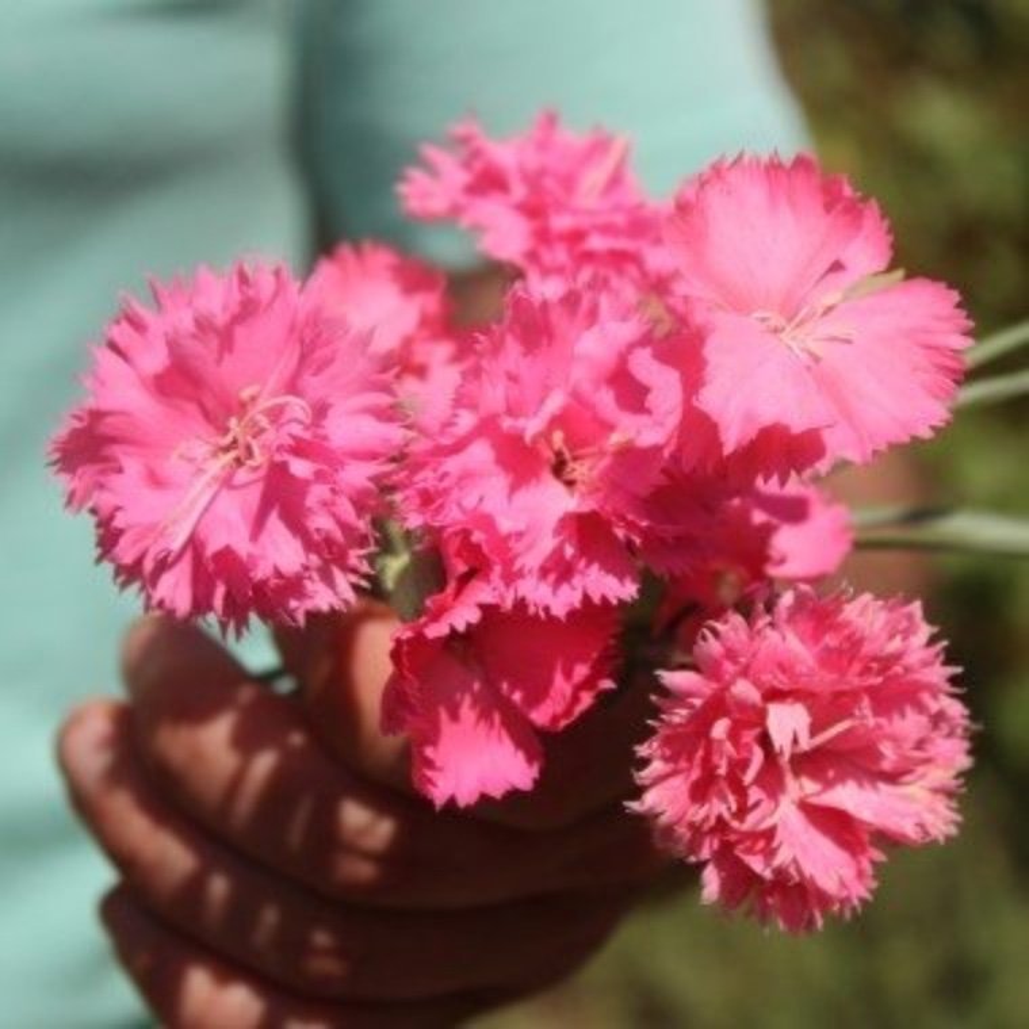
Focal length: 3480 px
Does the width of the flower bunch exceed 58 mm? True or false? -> True
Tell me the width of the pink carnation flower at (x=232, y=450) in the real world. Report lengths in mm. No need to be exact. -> Close to 45 mm.
